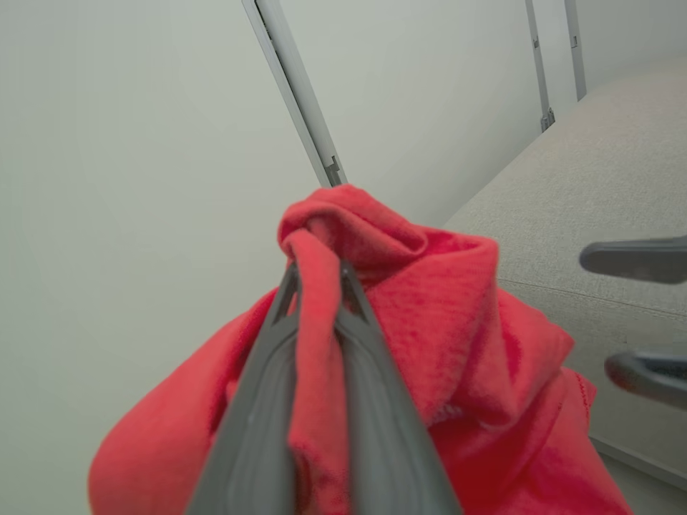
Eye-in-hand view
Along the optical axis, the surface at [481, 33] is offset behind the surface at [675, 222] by 70.1 cm.
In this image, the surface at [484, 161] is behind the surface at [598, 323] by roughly 80.1 cm.
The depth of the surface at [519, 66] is 128.9 cm.
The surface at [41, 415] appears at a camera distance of 46.4 cm.
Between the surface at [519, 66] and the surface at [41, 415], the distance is 165.2 cm.
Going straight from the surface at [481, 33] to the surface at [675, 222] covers 97.8 cm.
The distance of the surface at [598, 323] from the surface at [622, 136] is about 42.8 cm.
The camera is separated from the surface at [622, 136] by 62.2 cm.
